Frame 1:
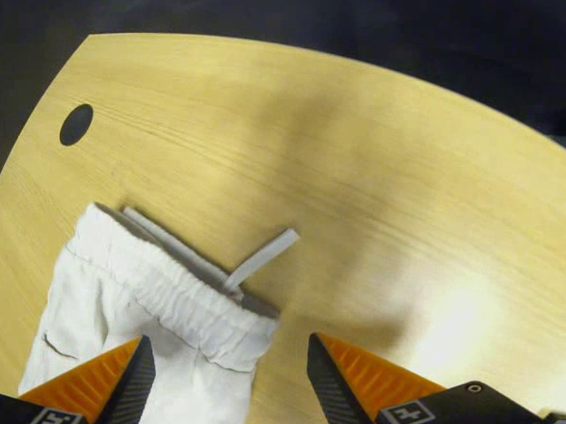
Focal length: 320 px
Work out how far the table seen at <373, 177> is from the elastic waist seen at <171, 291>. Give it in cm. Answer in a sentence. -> My estimate is 14.0 cm.
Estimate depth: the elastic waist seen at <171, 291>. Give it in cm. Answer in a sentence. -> The elastic waist seen at <171, 291> sits about 16.3 cm away.
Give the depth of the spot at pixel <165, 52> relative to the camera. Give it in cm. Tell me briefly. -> 24.0 cm, roughly.
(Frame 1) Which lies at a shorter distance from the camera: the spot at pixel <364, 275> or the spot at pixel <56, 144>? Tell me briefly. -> The spot at pixel <364, 275>, by the look of it.
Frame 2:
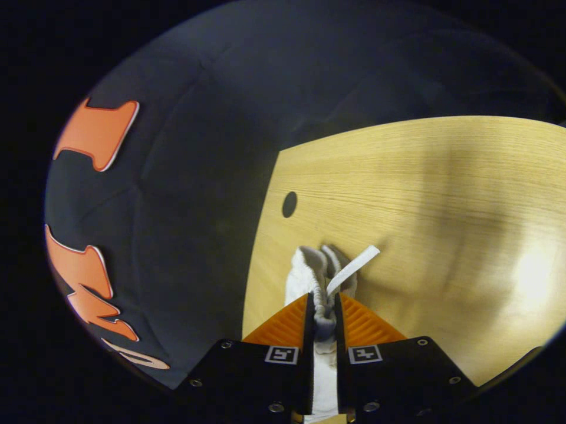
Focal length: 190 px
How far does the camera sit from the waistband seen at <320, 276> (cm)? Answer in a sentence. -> Its depth is about 15.4 cm.
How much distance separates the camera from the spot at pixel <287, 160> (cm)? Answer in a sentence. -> I'd estimate 40.3 cm.
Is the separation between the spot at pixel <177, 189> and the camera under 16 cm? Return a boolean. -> False
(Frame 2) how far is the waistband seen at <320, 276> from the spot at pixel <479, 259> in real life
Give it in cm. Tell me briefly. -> roughly 14.0 cm
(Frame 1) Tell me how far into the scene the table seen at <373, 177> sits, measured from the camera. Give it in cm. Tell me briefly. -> Roughly 17.7 cm.
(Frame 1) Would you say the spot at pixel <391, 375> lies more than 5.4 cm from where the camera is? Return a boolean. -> True
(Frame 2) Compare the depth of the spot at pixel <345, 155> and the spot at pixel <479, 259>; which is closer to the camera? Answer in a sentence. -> That would be the spot at pixel <479, 259>.
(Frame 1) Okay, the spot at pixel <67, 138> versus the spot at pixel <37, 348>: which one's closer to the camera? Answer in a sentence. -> The spot at pixel <37, 348> is nearer the lens.
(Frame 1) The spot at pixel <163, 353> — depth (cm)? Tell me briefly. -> Roughly 16.2 cm from the viewpoint.
